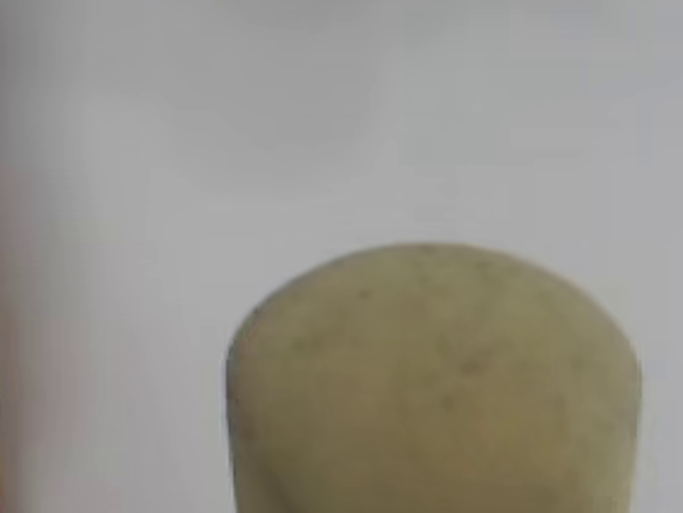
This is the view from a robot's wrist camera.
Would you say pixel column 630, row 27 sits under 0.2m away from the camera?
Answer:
no
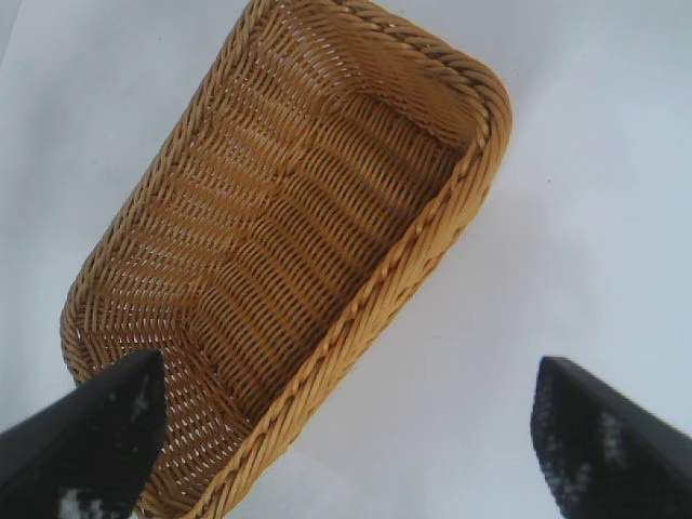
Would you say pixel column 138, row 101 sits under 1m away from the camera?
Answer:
yes
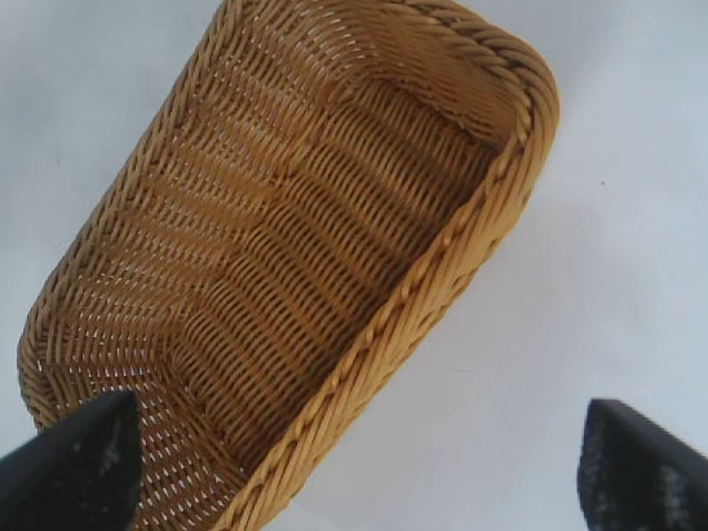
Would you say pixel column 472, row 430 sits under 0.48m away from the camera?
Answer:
yes
